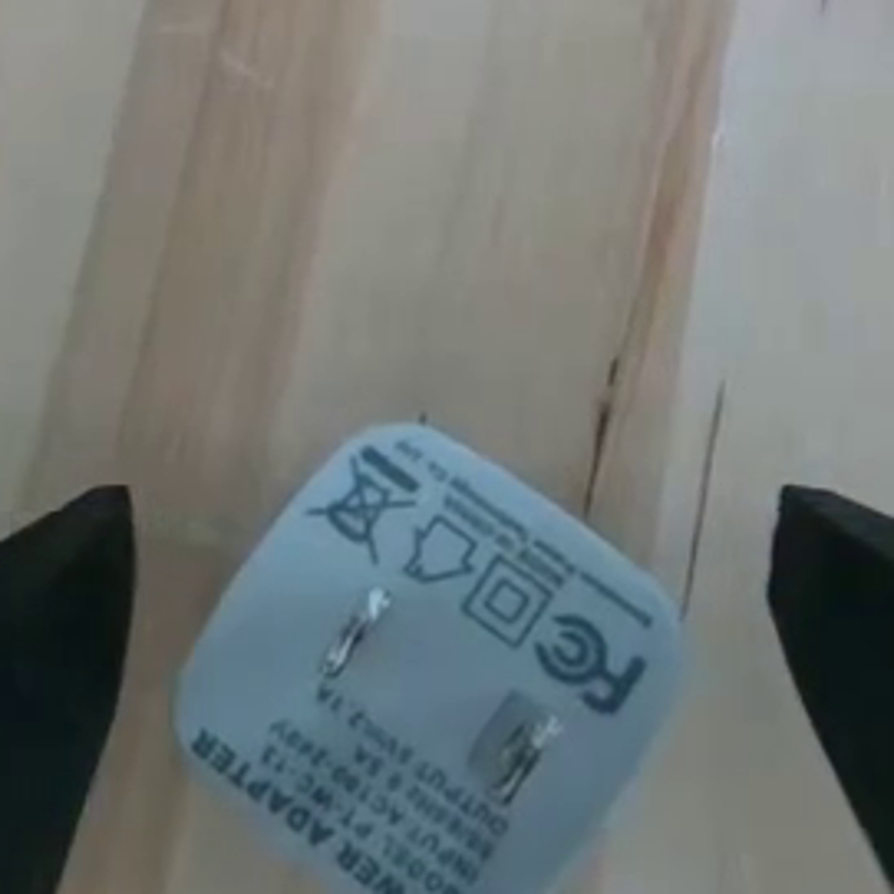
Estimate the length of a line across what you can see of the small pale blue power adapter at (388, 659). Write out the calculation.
True size ≈ 3.2 cm
Edge pixels: (245, 564), (610, 807)
Size in pixels = √((610 - 245)² + (807 - 564)²) = 438 px
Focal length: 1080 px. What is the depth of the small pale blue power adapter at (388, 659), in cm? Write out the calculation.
Depth = focal length × true size / size in pixels = 1080 × 3.2 / 438 = 7.9 cm
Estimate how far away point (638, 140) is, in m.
0.133
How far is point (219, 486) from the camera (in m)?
0.124
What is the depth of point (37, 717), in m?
0.078
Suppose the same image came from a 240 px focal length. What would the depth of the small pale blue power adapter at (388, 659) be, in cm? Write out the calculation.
Depth = focal length × true size / size in pixels = 240 × 3.2 / 438 = 1.8 cm
